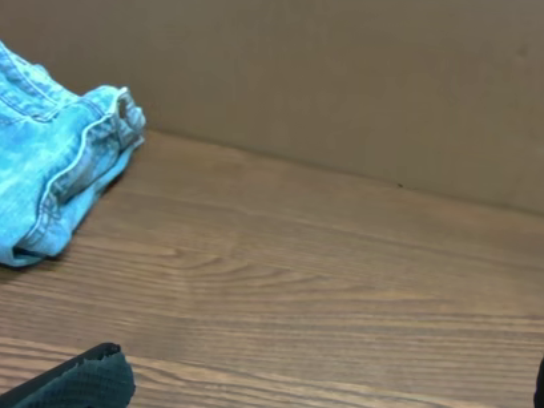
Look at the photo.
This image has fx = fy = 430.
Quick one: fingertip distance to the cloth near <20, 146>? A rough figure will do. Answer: 16 inches
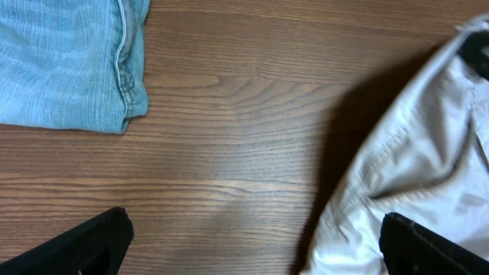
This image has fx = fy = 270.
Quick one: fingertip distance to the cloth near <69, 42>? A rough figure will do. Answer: 11 inches
